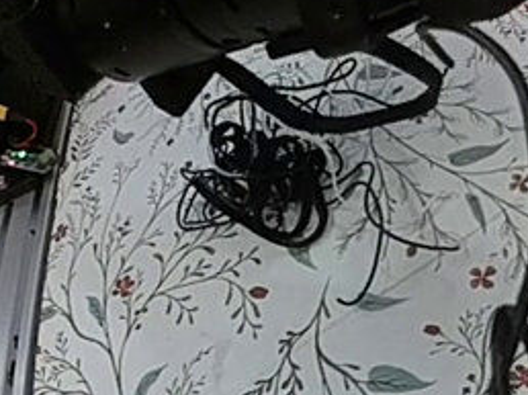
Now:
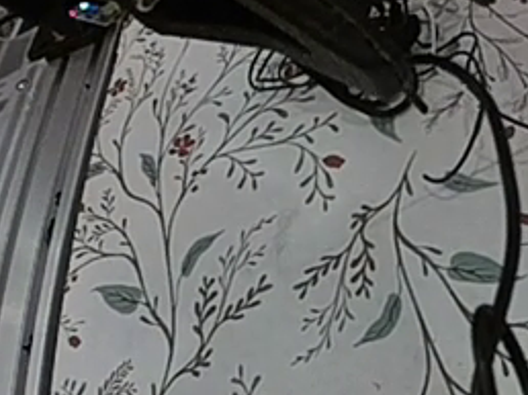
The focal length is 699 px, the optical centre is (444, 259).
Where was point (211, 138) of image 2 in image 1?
[149, 277]
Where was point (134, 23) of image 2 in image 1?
[70, 168]
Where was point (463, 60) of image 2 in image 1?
[362, 191]
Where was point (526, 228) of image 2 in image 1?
[432, 338]
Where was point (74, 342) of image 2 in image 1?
out of view
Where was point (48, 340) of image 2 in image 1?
out of view
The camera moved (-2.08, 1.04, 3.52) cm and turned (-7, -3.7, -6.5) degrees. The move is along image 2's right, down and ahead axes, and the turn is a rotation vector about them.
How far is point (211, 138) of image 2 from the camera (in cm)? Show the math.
Match in image 1: (149, 277)
Lens distortion: too large to triangulate
Depth by eye ~ 35.8 cm
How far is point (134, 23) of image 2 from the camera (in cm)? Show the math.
Match in image 1: (70, 168)
Lens distortion: too large to triangulate
Depth by eye ~ 44.0 cm
